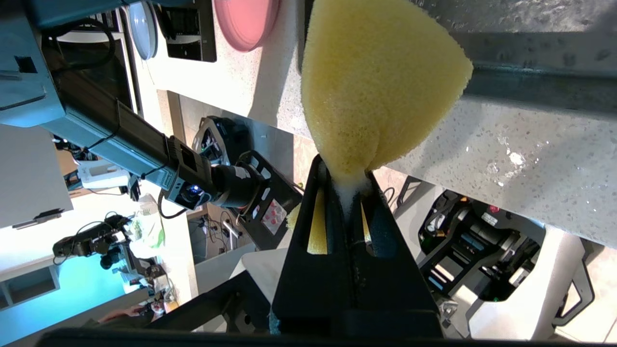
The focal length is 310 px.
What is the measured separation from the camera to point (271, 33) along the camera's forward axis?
0.516 m

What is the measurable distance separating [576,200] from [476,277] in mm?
924

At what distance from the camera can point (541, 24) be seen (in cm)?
40.5

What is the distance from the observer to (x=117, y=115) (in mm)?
408

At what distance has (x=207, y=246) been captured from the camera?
11.589 ft

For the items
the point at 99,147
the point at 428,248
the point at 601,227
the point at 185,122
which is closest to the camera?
the point at 601,227

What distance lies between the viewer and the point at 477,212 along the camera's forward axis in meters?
0.928

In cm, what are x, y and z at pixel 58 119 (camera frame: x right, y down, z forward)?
(-28.5, -6.0, 35.2)

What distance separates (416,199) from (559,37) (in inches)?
29.52

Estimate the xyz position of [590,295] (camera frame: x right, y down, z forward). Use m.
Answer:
(0.709, 0.309, 0.775)

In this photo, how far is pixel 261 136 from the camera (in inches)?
88.86

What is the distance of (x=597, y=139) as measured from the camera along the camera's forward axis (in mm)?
236

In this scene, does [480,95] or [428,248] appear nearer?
[480,95]

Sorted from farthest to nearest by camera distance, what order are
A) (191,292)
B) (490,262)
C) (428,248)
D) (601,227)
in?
(191,292)
(428,248)
(490,262)
(601,227)

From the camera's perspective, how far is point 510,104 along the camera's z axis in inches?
10.92

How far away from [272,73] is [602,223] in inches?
18.49

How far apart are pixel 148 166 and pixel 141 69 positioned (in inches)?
33.87

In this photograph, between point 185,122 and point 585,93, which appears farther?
point 185,122

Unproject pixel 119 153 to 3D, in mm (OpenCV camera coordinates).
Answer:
(-259, -26, 424)

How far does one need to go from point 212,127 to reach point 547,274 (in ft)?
6.779

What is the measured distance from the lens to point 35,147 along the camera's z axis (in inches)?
52.16

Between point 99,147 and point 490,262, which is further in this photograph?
point 490,262

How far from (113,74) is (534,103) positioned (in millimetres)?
1338
